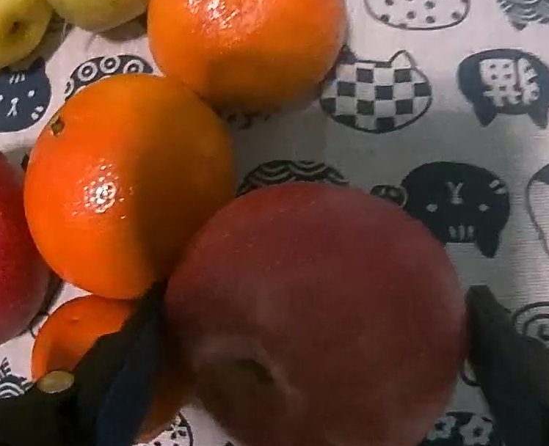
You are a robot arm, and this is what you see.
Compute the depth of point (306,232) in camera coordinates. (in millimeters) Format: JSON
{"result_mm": 89}
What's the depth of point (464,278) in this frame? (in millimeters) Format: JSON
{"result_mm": 140}
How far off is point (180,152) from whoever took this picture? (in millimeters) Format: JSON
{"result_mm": 112}
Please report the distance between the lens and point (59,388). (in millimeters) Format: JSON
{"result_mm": 78}
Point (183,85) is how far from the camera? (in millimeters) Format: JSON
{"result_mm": 126}
